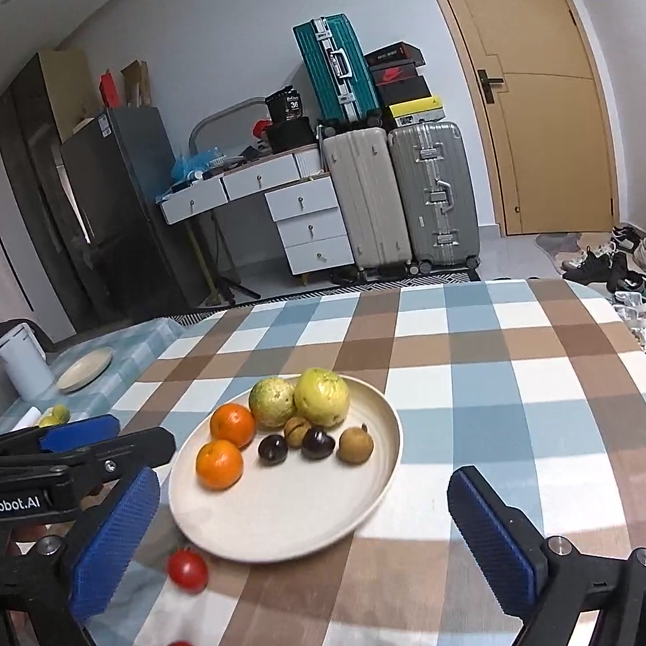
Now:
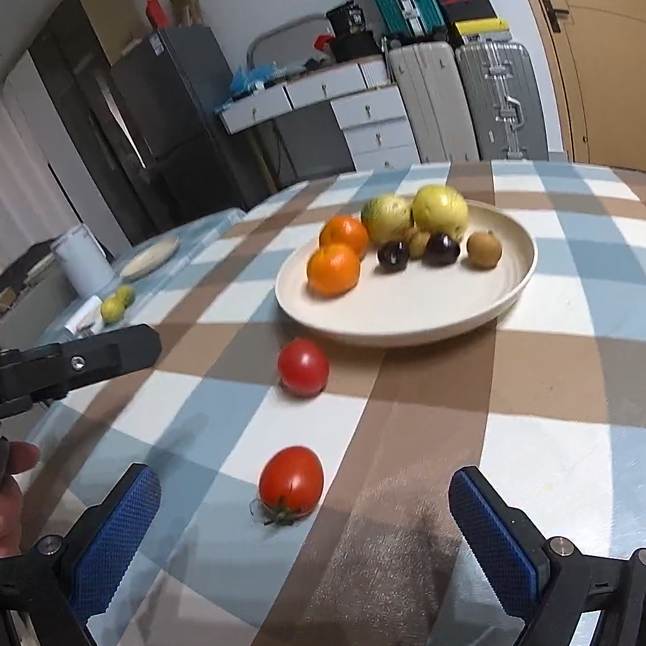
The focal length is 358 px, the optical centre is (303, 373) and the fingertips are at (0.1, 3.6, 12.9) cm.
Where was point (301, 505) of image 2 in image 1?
out of view
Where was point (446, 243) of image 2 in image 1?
[320, 439]
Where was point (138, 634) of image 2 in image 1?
out of view
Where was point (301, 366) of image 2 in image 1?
[183, 574]
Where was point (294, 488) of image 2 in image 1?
out of view
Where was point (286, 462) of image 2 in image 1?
out of view
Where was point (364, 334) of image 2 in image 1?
[233, 555]
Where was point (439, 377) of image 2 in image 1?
[299, 582]
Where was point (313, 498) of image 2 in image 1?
out of view
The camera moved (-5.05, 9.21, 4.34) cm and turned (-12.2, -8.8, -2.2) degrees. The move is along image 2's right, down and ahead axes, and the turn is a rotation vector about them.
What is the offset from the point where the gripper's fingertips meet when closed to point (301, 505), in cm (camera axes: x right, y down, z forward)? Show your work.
In image 1: out of view, so can't triangulate
Depth by eye ≈ 14.7 cm
Right of the camera ≈ -0.1 cm
Down from the camera ≈ 5.7 cm
Offset = (right, down, depth) - fingertips = (-0.1, 5.7, 14.7) - (0.1, 3.6, 12.9) = (-0.2, 2.1, 1.8) cm
Is that point where the fingertips would close? no
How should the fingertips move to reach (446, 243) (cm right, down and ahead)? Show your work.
In image 1: (320, 439)
Lens distortion: too large to triangulate
Depth by eye ≈ 24.3 cm
Right of the camera ≈ 10.8 cm
Down from the camera ≈ -9.8 cm
Offset = (right, down, depth) - fingertips = (10.8, -9.8, 24.3) - (0.1, 3.6, 12.9) = (10.7, -13.4, 11.4) cm
Is that point where the fingertips would close? no
